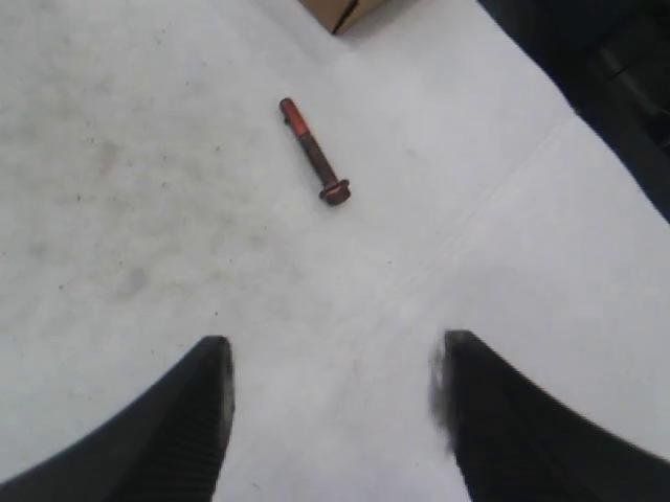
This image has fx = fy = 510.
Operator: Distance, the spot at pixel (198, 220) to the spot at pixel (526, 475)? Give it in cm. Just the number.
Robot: 23.4
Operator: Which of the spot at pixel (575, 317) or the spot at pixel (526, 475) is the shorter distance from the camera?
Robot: spot at pixel (526, 475)
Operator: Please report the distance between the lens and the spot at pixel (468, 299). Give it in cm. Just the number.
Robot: 32.9
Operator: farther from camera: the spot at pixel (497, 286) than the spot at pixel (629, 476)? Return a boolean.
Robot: true
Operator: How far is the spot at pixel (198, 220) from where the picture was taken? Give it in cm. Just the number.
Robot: 28.1
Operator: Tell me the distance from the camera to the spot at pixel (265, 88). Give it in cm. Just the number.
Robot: 32.4
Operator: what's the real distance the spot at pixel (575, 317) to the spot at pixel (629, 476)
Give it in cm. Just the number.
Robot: 32.1
